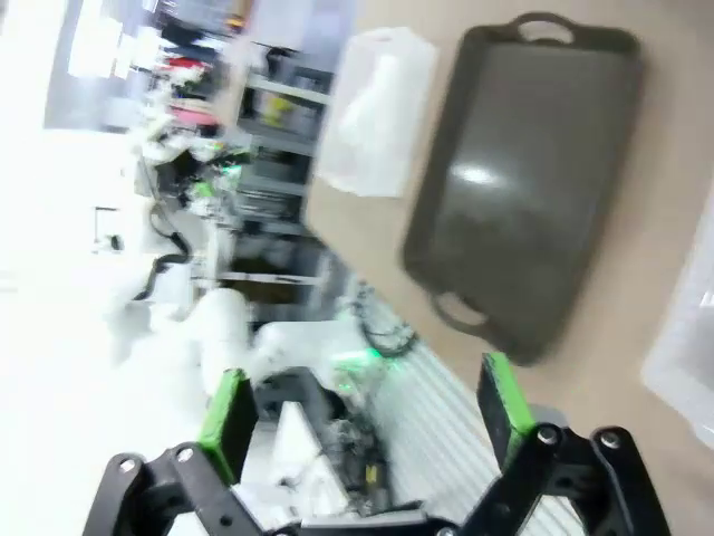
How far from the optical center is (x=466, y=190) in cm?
53.3

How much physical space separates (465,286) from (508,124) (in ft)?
0.725

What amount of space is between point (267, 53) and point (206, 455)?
437.1cm

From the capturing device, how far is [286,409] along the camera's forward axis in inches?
50.41

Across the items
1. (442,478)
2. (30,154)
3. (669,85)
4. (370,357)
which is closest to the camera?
(669,85)

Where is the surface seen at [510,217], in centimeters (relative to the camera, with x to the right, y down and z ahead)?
(18.4, -7.3, 46.5)

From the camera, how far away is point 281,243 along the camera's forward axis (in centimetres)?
323.1

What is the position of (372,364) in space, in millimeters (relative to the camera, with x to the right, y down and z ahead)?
(33, 208, 960)

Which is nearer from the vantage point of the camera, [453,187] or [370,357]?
[453,187]

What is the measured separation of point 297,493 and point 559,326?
1.104m

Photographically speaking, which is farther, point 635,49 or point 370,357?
point 370,357

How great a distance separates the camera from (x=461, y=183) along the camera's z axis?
544 millimetres

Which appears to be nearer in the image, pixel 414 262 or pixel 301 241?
pixel 414 262

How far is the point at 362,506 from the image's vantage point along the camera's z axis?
3.098ft

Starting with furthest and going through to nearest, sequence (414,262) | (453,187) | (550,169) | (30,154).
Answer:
(30,154) > (414,262) > (453,187) > (550,169)

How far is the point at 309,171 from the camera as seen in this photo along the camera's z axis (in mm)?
2704

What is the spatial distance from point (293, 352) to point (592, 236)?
2.271ft

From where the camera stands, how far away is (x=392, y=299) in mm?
683

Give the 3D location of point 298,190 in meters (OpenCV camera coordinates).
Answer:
(-0.383, -0.558, 2.533)

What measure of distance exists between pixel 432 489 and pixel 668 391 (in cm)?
67.8

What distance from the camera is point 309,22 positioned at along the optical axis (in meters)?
3.594

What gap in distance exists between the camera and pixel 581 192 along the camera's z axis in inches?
14.92

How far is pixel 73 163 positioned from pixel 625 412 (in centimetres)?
421.5
